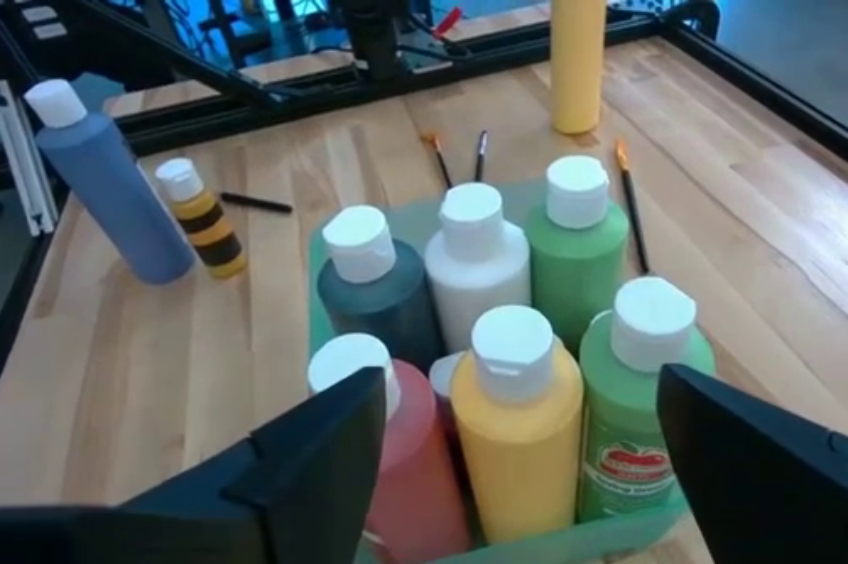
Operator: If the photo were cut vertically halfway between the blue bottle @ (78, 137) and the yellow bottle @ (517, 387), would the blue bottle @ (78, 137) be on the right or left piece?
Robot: left
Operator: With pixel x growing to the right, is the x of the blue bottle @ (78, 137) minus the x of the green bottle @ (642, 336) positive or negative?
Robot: negative
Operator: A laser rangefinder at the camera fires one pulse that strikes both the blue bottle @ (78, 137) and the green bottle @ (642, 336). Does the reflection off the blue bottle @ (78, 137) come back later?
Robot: yes
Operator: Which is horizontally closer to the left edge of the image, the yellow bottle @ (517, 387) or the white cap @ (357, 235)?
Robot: the white cap
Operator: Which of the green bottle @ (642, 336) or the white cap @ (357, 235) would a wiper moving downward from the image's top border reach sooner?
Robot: the white cap
